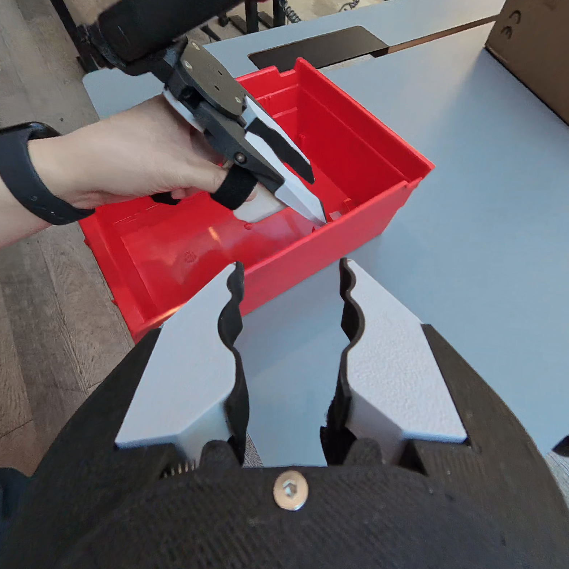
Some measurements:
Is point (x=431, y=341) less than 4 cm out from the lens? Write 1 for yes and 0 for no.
0
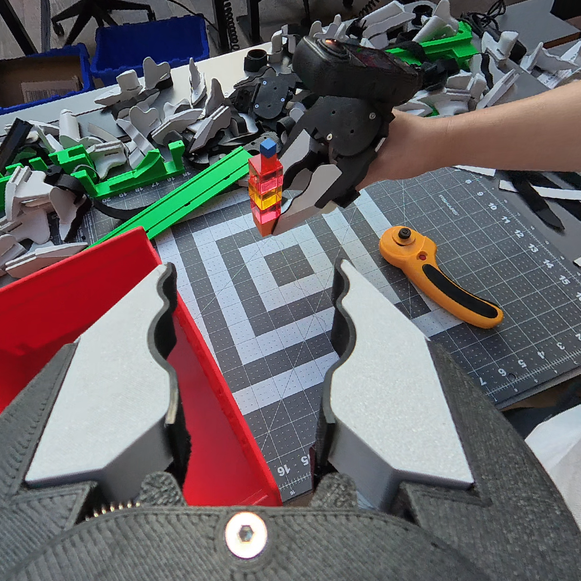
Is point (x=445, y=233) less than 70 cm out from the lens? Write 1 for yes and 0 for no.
1
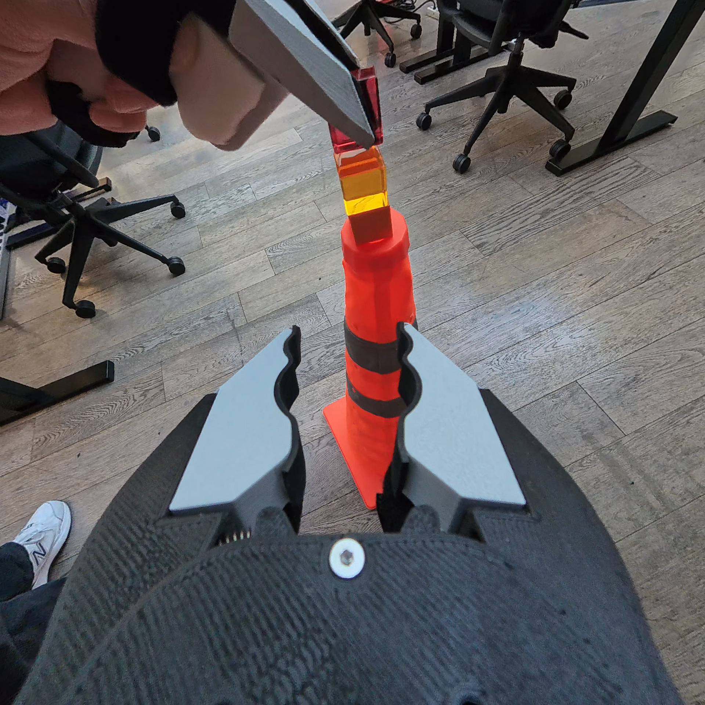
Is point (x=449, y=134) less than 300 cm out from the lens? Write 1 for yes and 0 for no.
1
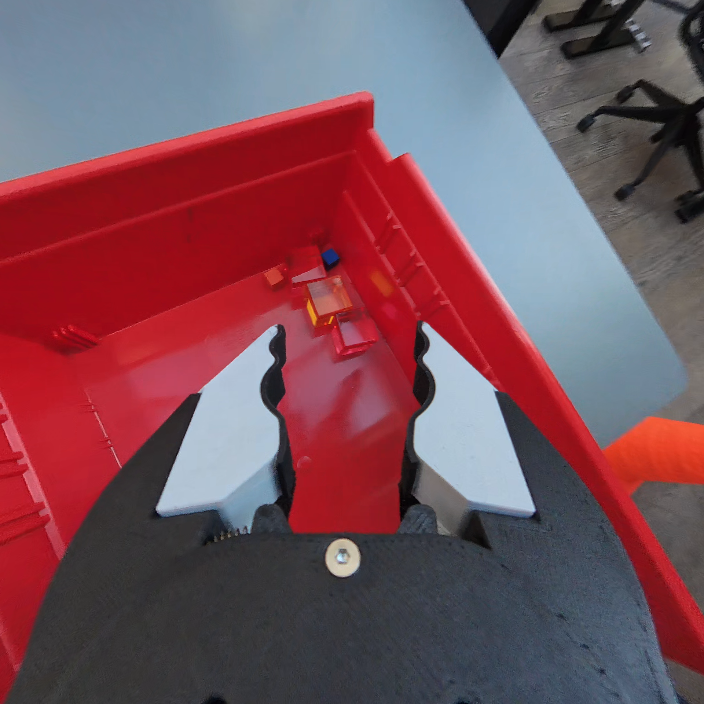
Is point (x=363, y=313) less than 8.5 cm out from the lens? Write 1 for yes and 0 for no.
0
